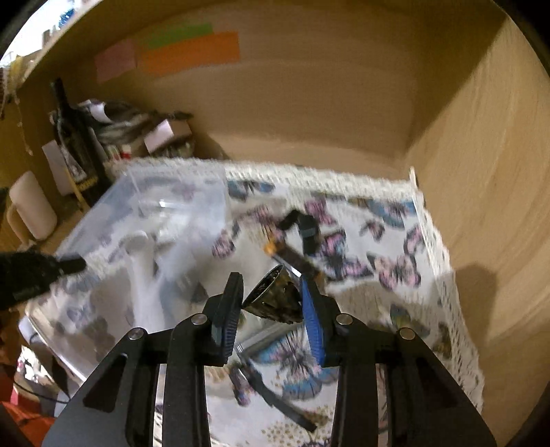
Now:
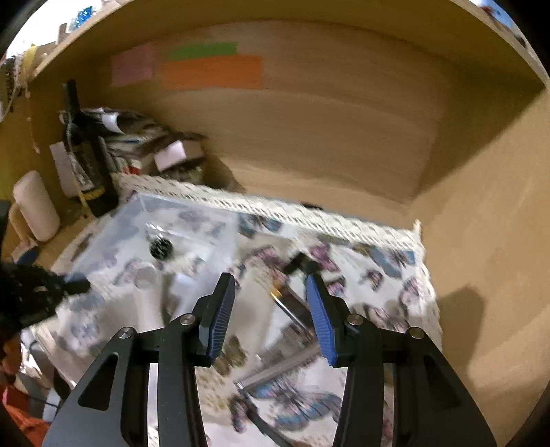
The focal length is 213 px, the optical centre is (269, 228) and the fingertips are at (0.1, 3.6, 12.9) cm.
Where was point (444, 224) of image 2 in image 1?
[439, 166]
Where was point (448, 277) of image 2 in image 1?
[451, 217]
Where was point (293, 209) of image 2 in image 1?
[283, 171]
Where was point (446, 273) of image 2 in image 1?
[448, 213]
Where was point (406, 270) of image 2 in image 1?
[408, 219]
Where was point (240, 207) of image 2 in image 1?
[231, 174]
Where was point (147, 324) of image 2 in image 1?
[139, 292]
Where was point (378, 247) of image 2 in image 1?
[375, 199]
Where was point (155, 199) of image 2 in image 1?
[147, 179]
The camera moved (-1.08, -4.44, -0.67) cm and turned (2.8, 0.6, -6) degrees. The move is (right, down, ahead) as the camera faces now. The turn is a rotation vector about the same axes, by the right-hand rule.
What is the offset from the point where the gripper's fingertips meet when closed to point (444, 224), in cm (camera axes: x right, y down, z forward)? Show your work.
Same point in image 1: (439, 166)
Lens distortion: too large to triangulate
Estimated depth ≈ 22.5 cm
Right of the camera ≈ 24.8 cm
Down from the camera ≈ -0.5 cm
From the fingertips = (right, down, depth) - fingertips = (24.8, -0.5, 22.5) - (0.1, 3.6, 12.9) = (24.7, -4.1, 9.6) cm
Is that point where the fingertips would close? no
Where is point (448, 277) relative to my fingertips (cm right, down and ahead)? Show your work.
Same point in image 1: (451, 217)
Lens distortion: too large to triangulate
Estimated depth ≈ 19.2 cm
Right of the camera ≈ 22.7 cm
Down from the camera ≈ 6.2 cm
From the fingertips = (right, down, depth) - fingertips = (22.7, 6.2, 19.2) - (0.1, 3.6, 12.9) = (22.6, 2.6, 6.3) cm
Is that point where the fingertips would close? no
